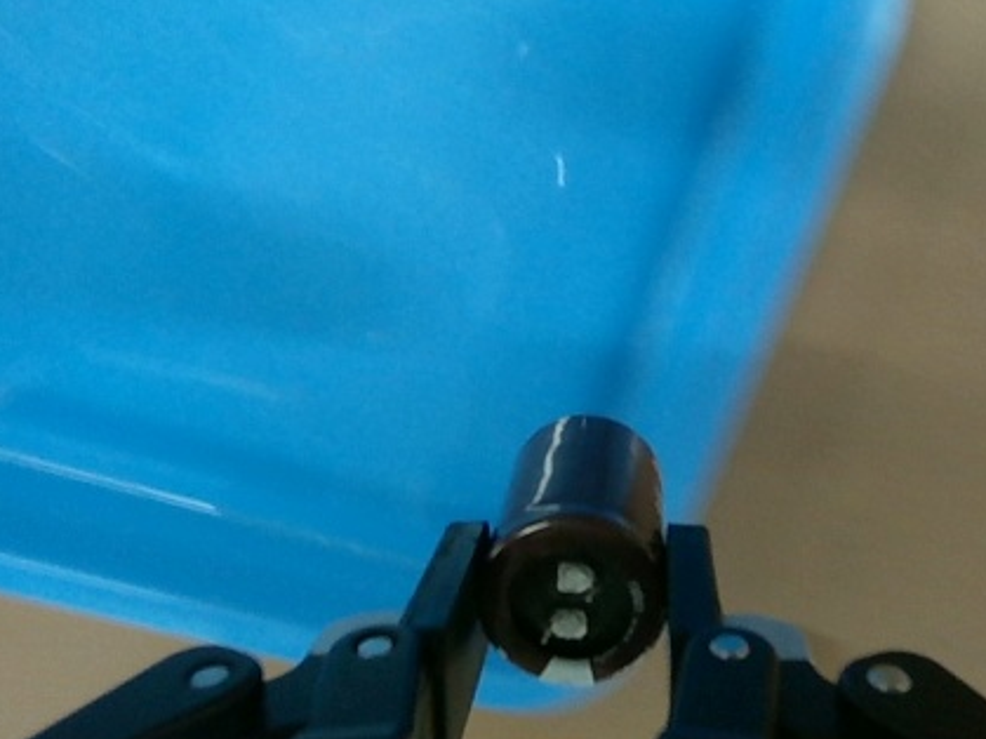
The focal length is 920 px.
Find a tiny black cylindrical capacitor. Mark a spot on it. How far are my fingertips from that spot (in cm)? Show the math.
Where the fingertips would meet: at (573, 611), depth: about 16.4 cm
Tiny black cylindrical capacitor: at (573, 542), depth: about 14.2 cm
Forward = object depth - fingertip depth = 14.2 - 16.4 = -2.2 cm
Right of the fingertips: about 0.1 cm
Down from the fingertips: about -1.9 cm
Total distance = sqrt(forward^2 + right^2 + down^2) = sqrt((-2.2)^2 + 0.1^2 + (-1.9)^2) = 2.9 cm
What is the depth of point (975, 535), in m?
0.306
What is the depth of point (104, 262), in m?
0.260
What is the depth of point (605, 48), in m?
0.246
